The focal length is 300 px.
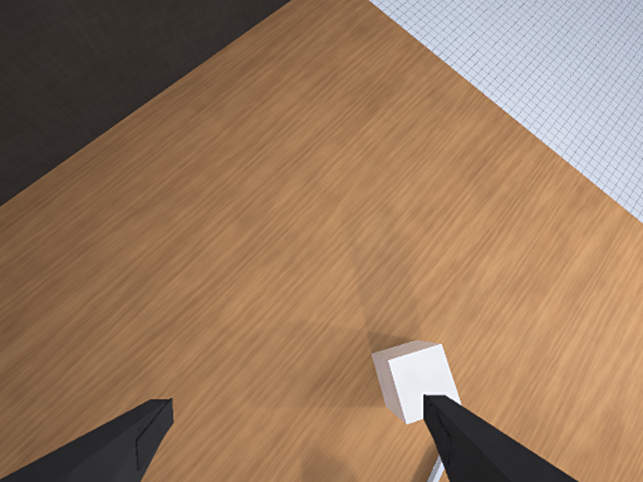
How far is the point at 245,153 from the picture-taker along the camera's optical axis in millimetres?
403

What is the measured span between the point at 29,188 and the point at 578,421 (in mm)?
716

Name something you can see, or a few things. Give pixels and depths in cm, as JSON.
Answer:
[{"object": "block", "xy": [413, 377], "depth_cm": 30.1}, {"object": "pencil", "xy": [436, 471], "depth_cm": 32.9}]

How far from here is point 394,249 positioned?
39.6cm

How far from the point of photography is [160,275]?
0.35 meters

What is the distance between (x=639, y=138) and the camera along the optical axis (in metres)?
1.34

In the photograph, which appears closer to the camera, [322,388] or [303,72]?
[322,388]

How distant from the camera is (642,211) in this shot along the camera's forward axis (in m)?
1.24

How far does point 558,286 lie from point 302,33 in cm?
52.0

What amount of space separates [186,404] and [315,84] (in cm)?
44.2

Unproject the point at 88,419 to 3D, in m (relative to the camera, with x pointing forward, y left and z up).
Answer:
(0.309, 0.237, -0.182)

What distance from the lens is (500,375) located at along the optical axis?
0.37 meters

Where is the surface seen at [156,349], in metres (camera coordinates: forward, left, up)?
(0.332, 0.181, -0.119)

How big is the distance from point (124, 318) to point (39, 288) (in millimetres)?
98

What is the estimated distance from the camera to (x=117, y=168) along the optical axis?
0.38 meters

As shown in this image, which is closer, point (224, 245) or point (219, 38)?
point (224, 245)

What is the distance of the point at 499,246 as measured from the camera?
416 millimetres
